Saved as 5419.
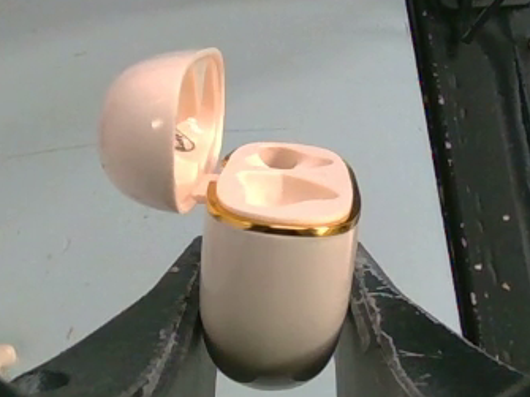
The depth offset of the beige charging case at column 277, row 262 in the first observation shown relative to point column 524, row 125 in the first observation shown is -368 millimetres.
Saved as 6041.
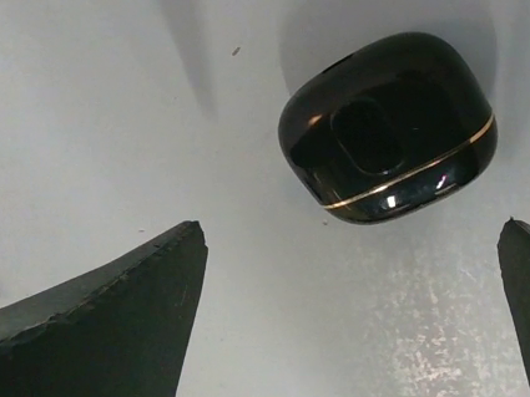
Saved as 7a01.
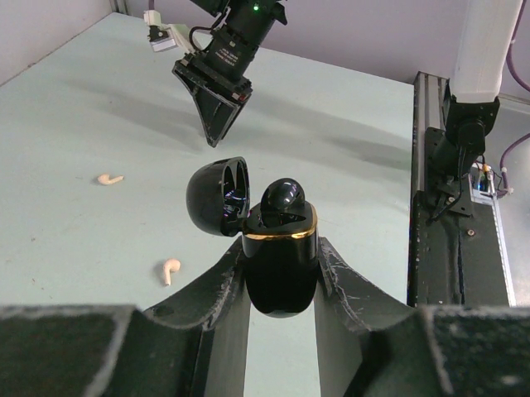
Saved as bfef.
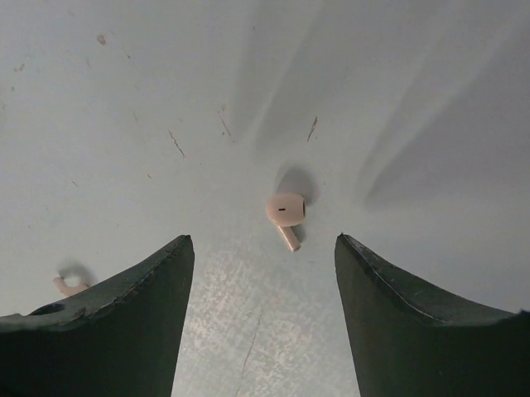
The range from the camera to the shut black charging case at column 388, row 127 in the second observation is 129 millimetres.
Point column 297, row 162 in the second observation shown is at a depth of 142 millimetres.
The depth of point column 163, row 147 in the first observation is 94 millimetres.
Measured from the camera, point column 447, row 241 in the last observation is 149 millimetres away.
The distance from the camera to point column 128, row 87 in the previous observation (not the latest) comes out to 658 millimetres.
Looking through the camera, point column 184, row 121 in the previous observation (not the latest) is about 614 millimetres away.
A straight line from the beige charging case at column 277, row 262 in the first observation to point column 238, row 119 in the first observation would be 376 millimetres long.
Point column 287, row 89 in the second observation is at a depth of 153 millimetres.
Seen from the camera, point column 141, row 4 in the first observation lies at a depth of 481 millimetres.
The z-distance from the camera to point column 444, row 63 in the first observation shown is 470 millimetres.
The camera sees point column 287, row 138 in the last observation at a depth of 153 millimetres.
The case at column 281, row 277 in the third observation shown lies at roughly 103 millimetres from the camera.
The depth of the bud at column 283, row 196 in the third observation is 111 millimetres.
